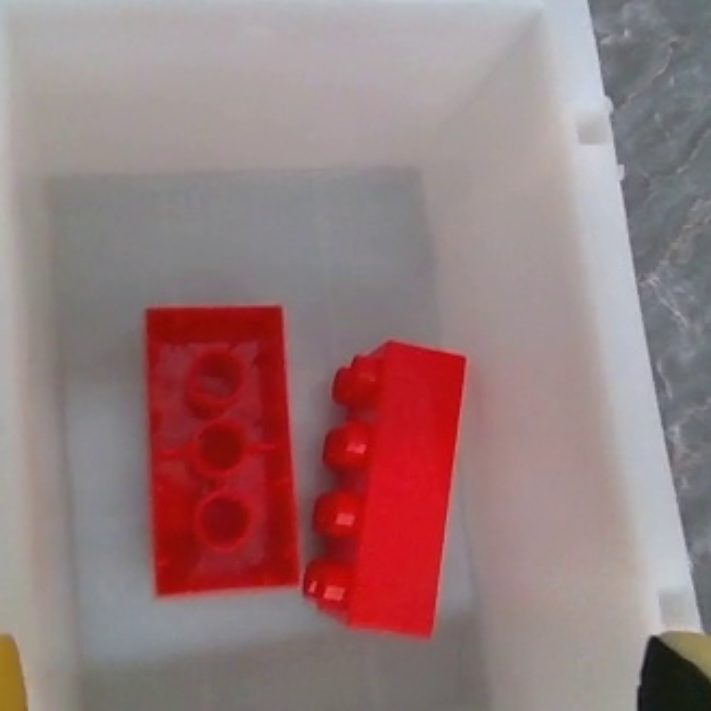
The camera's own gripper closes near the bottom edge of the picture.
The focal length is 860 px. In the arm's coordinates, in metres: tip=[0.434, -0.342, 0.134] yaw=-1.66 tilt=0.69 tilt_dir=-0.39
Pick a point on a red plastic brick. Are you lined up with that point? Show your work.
Red plastic brick: pixel (224, 506)
Spot straight below the gripper: (214, 607)
Gap right in the image ≈ 0.000 m
Gap up in the image ≈ 0.023 m
Image right, in the arm's axes = (cos(yaw), sin(yaw)) = (cos(-1.66), sin(-1.66)) = (-0.089, -0.996)
Image up, in the arm's axes = (-sin(yaw), cos(yaw)) = (0.996, -0.089)
Move = gap right * image right + gap up * image up = 0.000 * (-0.089, -0.996) + 0.023 * (0.996, -0.089) = (0.023, -0.002) m
Goal = tip + move = (0.434, -0.342) + (0.023, -0.002) = (0.457, -0.344) m
Length of the move = sqrt(0.023^2 + (-0.002)^2) = 0.023 m
Lined up (within 0.02 m)? 0.023 >= 0.02, so no
